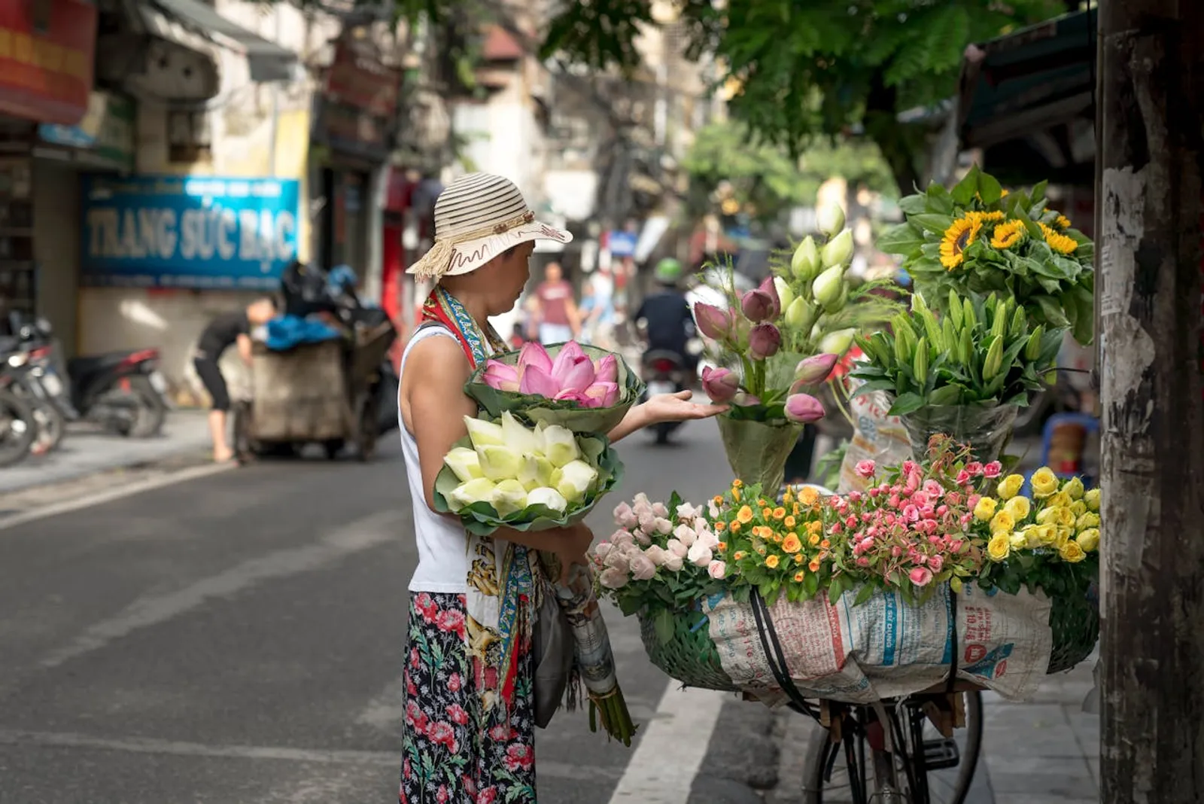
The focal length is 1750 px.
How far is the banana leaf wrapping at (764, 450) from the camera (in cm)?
392.4
